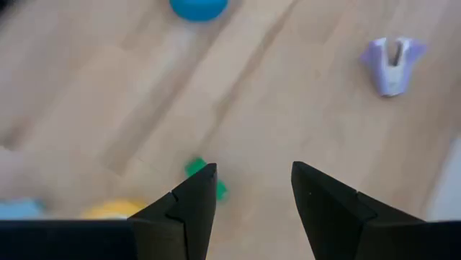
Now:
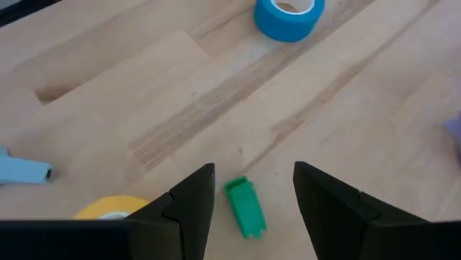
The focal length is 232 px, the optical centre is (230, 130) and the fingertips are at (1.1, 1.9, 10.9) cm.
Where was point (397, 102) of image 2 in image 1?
[318, 47]
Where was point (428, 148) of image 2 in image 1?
[349, 81]
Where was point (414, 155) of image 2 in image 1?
[338, 92]
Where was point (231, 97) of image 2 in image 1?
[171, 89]
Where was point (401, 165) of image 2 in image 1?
[329, 104]
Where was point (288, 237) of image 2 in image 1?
[251, 197]
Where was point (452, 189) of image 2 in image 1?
[372, 114]
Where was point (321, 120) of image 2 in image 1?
[255, 85]
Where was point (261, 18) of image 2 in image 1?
[176, 5]
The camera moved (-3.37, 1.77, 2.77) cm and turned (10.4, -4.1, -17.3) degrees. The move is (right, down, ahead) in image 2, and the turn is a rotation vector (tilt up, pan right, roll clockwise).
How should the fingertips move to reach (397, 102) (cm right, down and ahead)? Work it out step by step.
Same point in image 1: (318, 47)
Lens distortion: small
With the camera's turn undone = (318, 47) rotated by (-10.4, 4.1, 17.3) degrees = (348, 121)
Disparity in x = 348 - 397 = -49 px
Pixels from centre = 348 - 230 = 118 px
Depth = (focal length * move right - pixels from centre * move ahead) / disparity = (232 * (-3.37) - 118 * 2.77) / (-49) = (-781.84 - 326.86) / (-49) = -1108.7 / (-49) = 22.6 cm
Right of the camera ~ 16.4 cm
Down from the camera ~ -2.7 cm
Offset = (right, down, depth) - fingertips = (16.4, -2.7, 22.6) - (1.1, 1.9, 10.9) = (15.3, -4.6, 11.7) cm
Between the fingers? no
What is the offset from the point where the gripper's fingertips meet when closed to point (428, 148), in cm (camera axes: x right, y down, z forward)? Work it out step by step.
Same point in image 1: (349, 81)
Lens distortion: small
With the camera's turn undone = (349, 81) rotated by (-10.4, 4.1, 17.3) degrees = (373, 163)
Disparity in x = 373 - 428 = -55 px
Pixels from centre = 373 - 230 = 143 px
Depth = (focal length * move right - pixels from centre * move ahead) / disparity = (232 * (-3.37) - 143 * 2.77) / (-55) = (-781.84 - 396.11) / (-55) = -1177.95 / (-55) = 21.4 cm
Right of the camera ~ 18.5 cm
Down from the camera ~ 1.7 cm
Offset = (right, down, depth) - fingertips = (18.5, 1.7, 21.4) - (1.1, 1.9, 10.9) = (17.4, -0.2, 10.5) cm
Between the fingers? no
